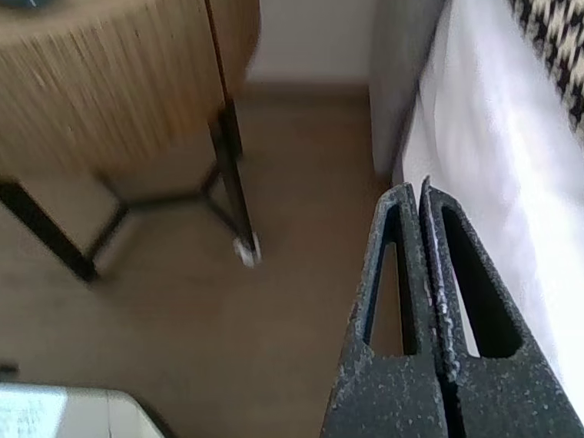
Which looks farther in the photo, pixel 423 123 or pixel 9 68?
pixel 423 123

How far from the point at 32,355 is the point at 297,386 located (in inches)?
16.45

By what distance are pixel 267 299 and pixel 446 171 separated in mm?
519

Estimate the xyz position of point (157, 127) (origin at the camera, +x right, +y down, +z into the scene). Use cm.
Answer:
(-11.1, -7.7, 43.4)

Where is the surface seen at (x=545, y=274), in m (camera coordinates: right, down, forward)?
(0.125, 0.028, 0.228)

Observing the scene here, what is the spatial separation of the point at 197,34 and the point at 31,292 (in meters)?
0.66

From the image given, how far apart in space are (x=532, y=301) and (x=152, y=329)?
71.5 cm

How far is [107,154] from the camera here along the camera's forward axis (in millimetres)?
426

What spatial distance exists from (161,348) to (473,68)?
0.68 metres

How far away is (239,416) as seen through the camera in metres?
0.78

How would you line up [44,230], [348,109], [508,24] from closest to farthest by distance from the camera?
1. [508,24]
2. [44,230]
3. [348,109]

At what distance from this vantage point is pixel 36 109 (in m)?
0.36

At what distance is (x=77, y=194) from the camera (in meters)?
0.99

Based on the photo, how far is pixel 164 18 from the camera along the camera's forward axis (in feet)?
1.22

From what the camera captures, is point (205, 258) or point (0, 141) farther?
point (205, 258)

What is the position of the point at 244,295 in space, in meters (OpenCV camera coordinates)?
(-0.076, 0.131, 0.863)

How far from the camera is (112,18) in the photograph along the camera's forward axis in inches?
13.53

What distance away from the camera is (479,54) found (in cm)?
31.0

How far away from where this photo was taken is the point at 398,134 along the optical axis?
0.65 meters

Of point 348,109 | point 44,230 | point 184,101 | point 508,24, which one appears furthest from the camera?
point 348,109

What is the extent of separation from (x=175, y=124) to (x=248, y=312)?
47.0 cm

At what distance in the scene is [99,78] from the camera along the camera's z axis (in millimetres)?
370
